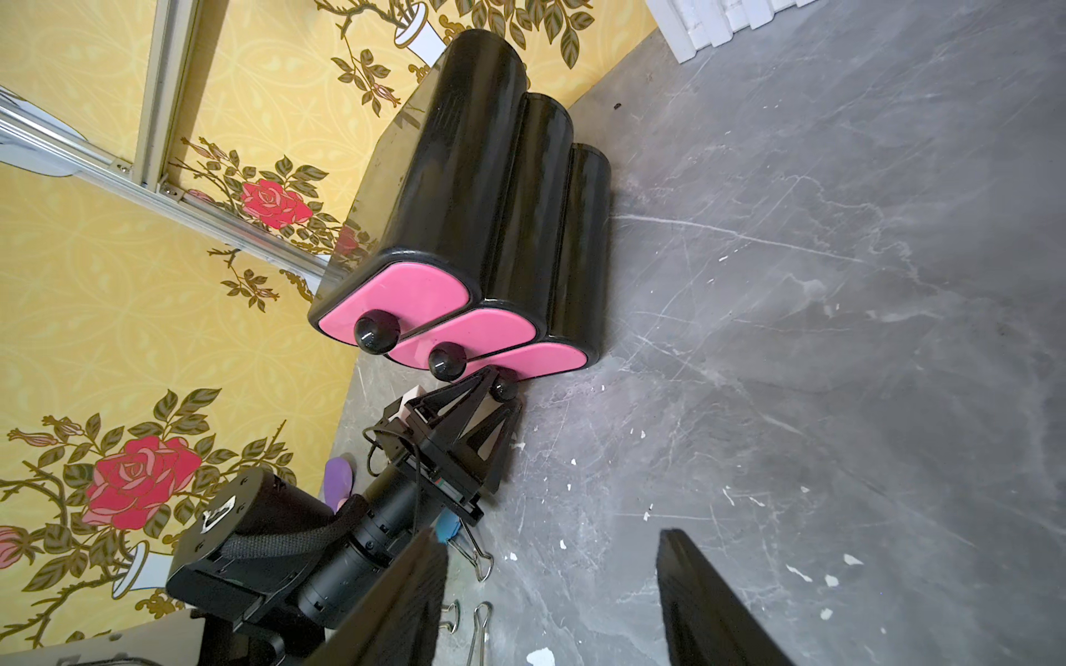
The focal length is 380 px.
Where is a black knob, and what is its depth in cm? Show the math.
Pixel: (379, 324)
Edges: (355, 325), (398, 339)
Size in pixels = sqrt((398 - 355)^2 + (339 - 325)^2) = 45 px
Actual size: about 3.0 cm
Distance = focal length * actual size / size in pixels = 380 * 3.0 / 45 = 25.3 cm
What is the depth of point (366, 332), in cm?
26.2
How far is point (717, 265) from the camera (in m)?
0.275
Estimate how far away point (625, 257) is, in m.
0.341
